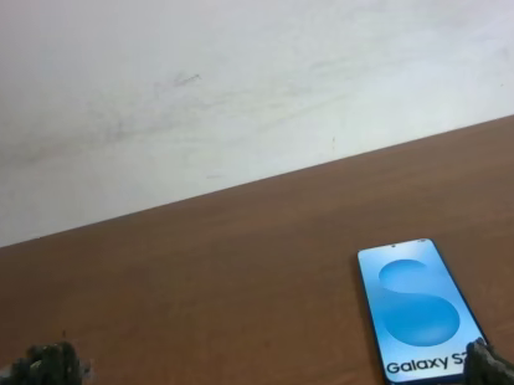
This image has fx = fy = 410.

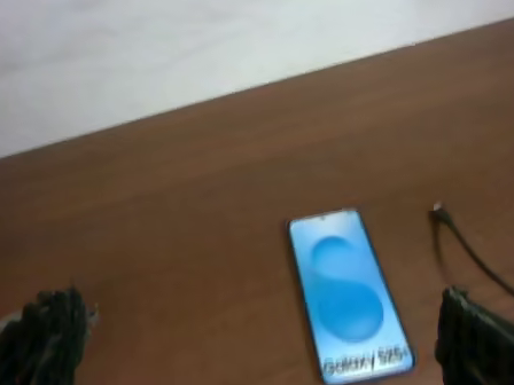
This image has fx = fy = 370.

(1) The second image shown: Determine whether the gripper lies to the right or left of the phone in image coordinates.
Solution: left
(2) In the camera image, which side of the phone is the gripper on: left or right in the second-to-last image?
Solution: left
